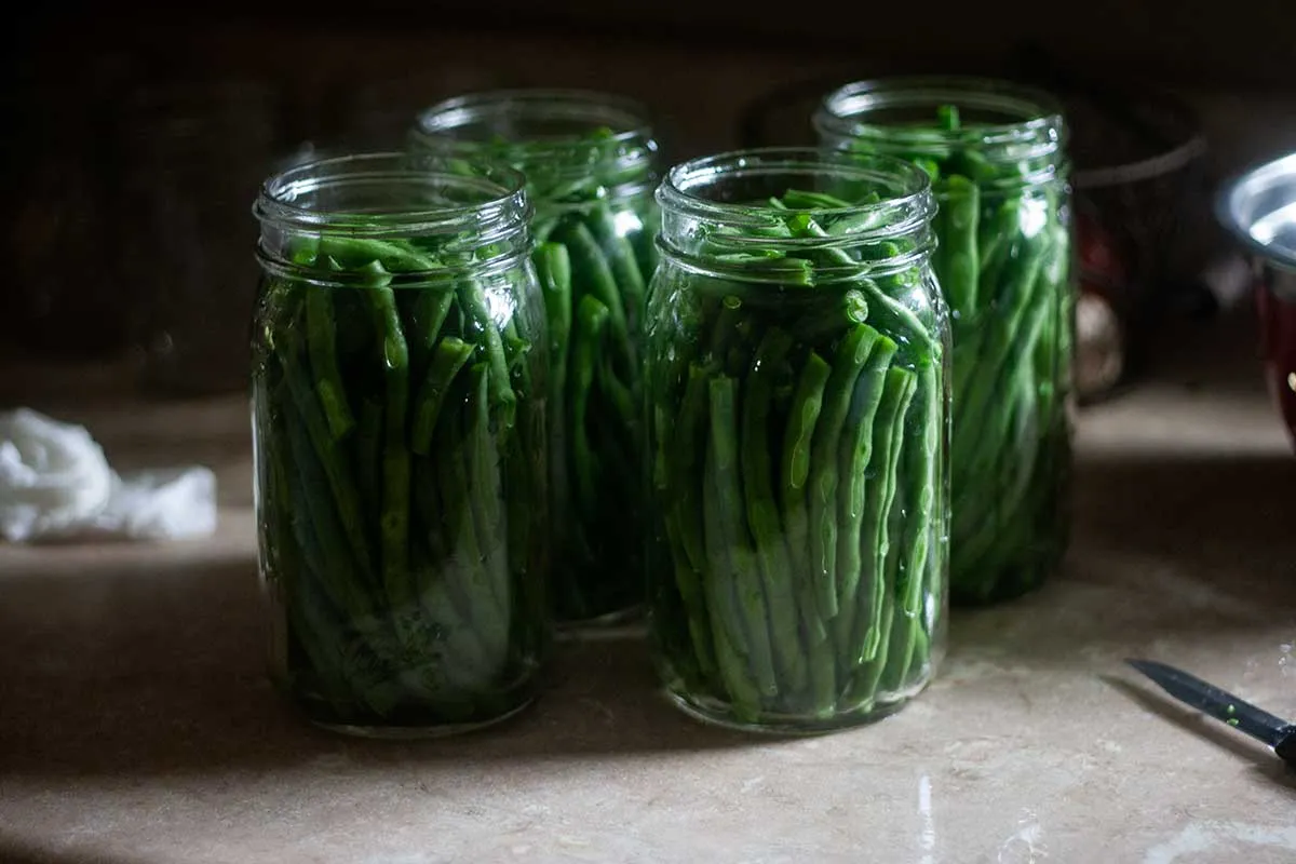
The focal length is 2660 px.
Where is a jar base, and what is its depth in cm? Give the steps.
Location: (791, 721)
Edges: (682, 712), (926, 688)
Apparent size = √((926 − 682)² + (712 − 688)²) = 245 px
Real size ≈ 7.7 cm
Depth = focal length × real size ÷ apparent size = 2660 × 7.7 ÷ 245 = 83.6 cm
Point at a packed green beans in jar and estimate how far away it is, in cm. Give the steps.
Location: (795, 437)
Edges: (795, 148), (795, 728)
Apparent size = 728 − 148 = 580 px
Real size ≈ 17.8 cm
Depth = focal length × real size ÷ apparent size = 2660 × 17.8 ÷ 580 = 81.6 cm
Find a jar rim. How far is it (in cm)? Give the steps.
Location: (403, 175)
Edges: (258, 196), (525, 193)
Apparent size = √((525 − 258)² + (196 − 193)²) = 267 px
Real size ≈ 8.4 cm
Depth = focal length × real size ÷ apparent size = 2660 × 8.4 ÷ 267 = 83.7 cm
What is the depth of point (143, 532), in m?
0.993
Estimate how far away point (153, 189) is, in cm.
113.6
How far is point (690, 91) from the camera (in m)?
1.213
